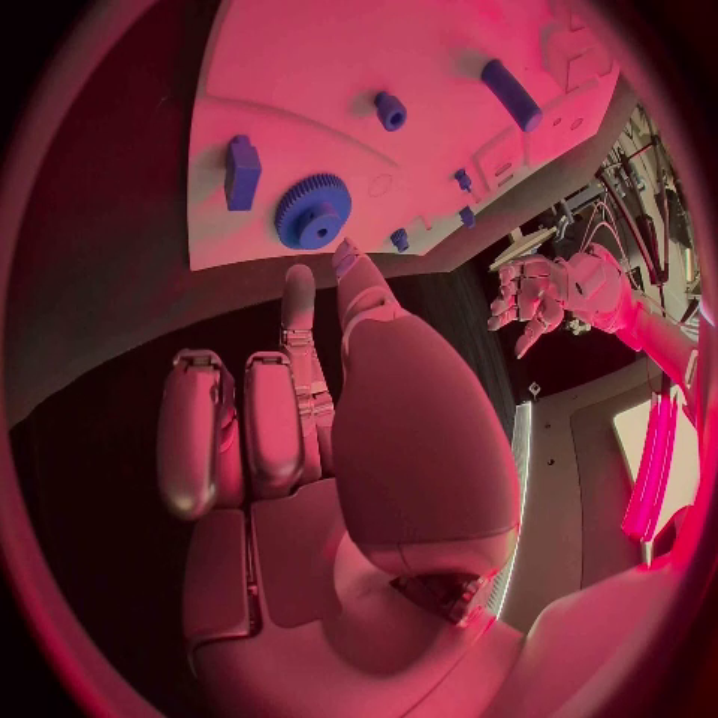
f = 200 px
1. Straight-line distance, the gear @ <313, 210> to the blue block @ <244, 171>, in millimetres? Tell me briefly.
That's roughly 65 millimetres.
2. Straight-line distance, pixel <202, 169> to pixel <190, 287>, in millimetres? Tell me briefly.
That's roughly 103 millimetres.
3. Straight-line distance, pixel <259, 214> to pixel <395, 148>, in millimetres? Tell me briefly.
That's roughly 103 millimetres.
